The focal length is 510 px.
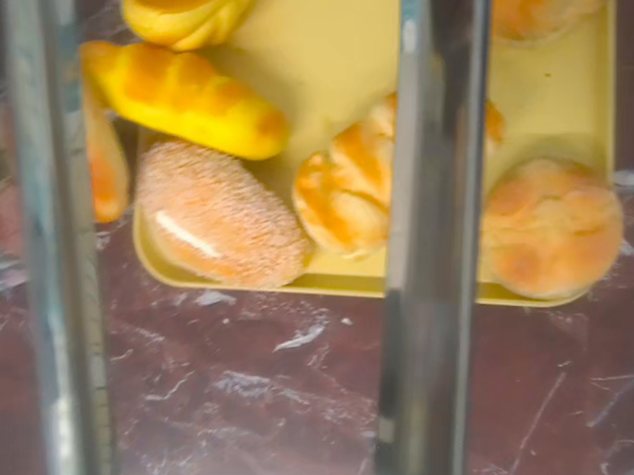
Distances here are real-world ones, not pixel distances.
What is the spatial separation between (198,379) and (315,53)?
0.670 ft

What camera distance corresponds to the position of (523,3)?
264 mm

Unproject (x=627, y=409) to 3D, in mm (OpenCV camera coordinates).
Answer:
(163, 86, 289)

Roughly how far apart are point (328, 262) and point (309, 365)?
5.9 centimetres

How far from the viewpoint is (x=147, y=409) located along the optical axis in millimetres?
322

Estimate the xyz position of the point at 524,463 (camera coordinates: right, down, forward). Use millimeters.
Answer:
(112, 116, 293)

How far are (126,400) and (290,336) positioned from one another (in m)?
0.117

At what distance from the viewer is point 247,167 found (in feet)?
1.033

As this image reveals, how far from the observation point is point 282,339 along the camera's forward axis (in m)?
0.314

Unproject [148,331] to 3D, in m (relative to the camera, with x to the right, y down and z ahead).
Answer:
(-0.111, 0.057, 0.326)

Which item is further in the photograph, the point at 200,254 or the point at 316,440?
the point at 316,440

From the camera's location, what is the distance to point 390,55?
0.314 m

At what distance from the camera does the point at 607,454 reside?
0.289 metres

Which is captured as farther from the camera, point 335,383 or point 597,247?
point 335,383

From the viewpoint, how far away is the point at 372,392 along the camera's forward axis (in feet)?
1.002

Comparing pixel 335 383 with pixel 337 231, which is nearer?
pixel 337 231

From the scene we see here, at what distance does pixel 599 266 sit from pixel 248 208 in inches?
6.85

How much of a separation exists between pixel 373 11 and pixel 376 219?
5.10 inches

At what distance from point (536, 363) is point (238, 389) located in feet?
0.567

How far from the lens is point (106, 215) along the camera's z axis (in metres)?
0.289

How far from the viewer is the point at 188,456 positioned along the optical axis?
316 millimetres
